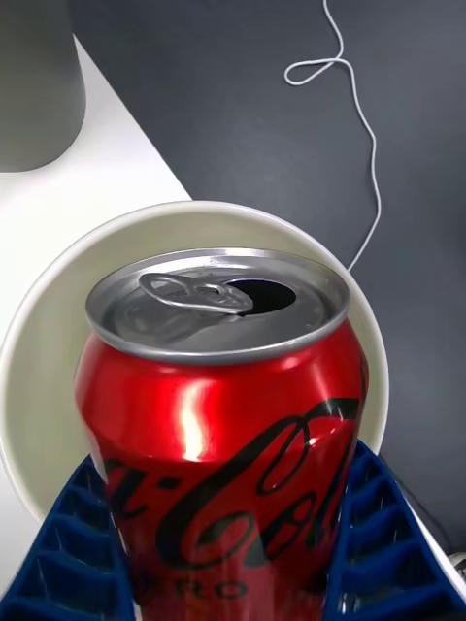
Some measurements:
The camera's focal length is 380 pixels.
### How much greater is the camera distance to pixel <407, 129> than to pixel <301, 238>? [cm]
39.9

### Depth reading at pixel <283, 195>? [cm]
54.7

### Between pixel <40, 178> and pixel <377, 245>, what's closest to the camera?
pixel <40, 178>

